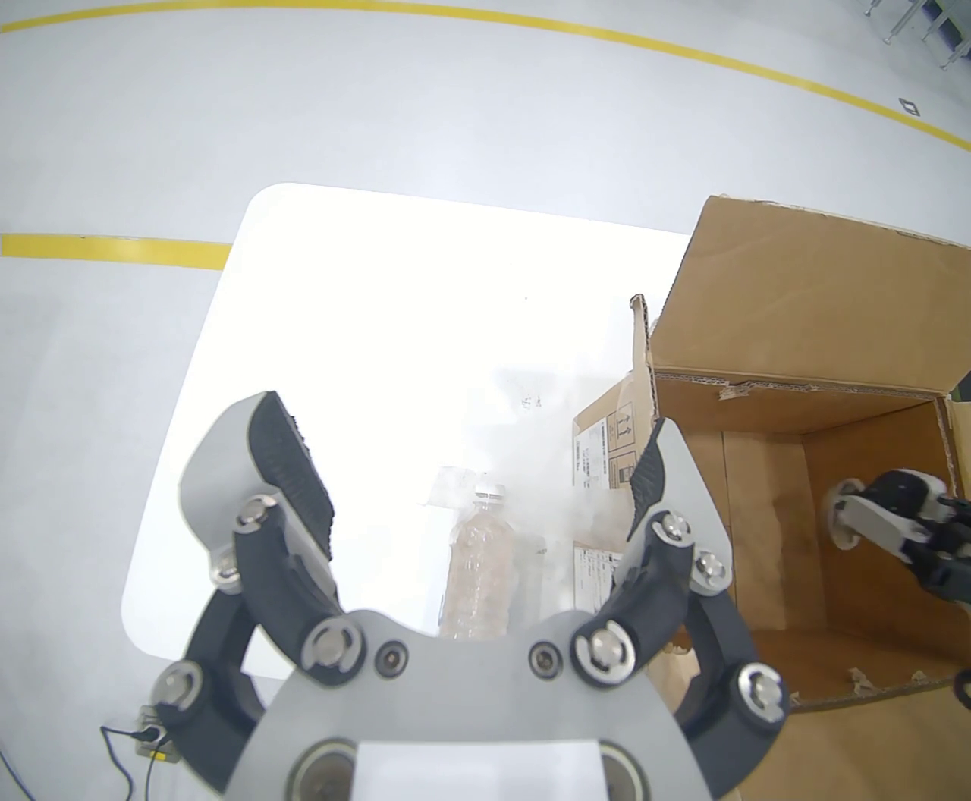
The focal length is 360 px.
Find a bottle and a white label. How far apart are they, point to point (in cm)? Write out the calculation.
Bottle: at (480, 588), depth ~ 35.1 cm
White label: at (595, 566), depth ~ 34.2 cm
Gap across the image ~ 11.2 cm
Depth gap = 35.1 - 34.2 = 0.9 cm
Total distance = sqrt(gap across the image**2 + depth gap**2) = sqrt(11.2**2 + 0.9**2) = 11.2 cm
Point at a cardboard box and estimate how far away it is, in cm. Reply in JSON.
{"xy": [807, 351], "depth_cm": 26.3}
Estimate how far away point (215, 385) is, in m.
0.415
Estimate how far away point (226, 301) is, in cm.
44.5
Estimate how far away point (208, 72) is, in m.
1.368
